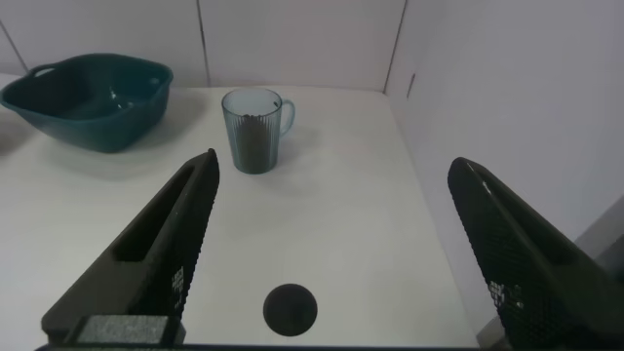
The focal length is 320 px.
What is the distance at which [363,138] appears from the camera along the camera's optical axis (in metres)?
0.585

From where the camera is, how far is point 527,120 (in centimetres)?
28.8

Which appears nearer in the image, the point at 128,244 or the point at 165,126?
the point at 128,244

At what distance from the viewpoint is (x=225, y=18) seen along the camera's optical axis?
0.615m

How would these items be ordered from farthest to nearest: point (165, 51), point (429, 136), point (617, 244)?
point (165, 51) → point (429, 136) → point (617, 244)

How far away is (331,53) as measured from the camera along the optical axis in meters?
0.665

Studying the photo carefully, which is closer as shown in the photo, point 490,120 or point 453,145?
point 490,120

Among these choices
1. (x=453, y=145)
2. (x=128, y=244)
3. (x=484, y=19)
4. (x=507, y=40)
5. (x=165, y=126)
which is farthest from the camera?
(x=165, y=126)

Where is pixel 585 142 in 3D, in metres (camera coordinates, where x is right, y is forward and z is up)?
(0.204, 0.231, 0.027)

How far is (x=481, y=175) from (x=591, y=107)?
199 millimetres

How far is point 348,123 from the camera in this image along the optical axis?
62.0cm

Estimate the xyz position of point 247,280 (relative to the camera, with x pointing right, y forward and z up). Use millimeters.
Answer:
(-72, 362, -116)

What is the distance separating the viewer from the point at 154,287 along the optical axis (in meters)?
0.074

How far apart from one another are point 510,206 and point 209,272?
339mm

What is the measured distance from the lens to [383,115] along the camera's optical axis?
65.2 centimetres

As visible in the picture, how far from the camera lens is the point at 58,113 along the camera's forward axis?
539mm

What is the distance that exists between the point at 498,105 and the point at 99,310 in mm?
372

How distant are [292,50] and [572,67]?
0.514 m

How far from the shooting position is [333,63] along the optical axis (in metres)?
0.682

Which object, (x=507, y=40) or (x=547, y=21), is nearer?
(x=547, y=21)

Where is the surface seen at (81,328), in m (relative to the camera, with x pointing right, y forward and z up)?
(-0.045, 0.061, -0.029)

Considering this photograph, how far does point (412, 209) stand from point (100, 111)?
58.1cm

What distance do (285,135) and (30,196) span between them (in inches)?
15.01
